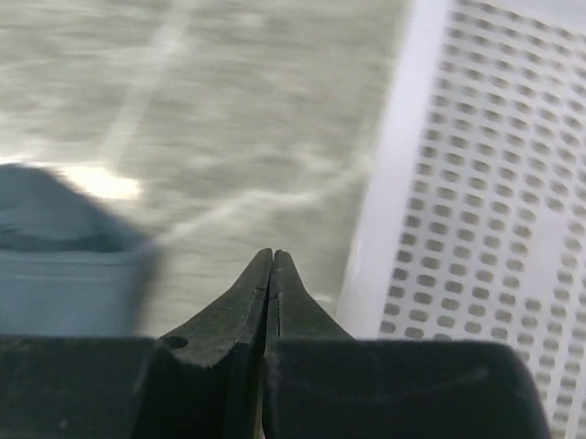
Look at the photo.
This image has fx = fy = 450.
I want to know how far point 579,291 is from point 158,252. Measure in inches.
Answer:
The distance is about 9.2 inches.
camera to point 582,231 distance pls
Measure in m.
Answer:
0.252 meters or so.
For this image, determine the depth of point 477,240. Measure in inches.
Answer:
Point 477,240 sits about 9.7 inches away.
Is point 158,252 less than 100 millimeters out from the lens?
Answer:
No.
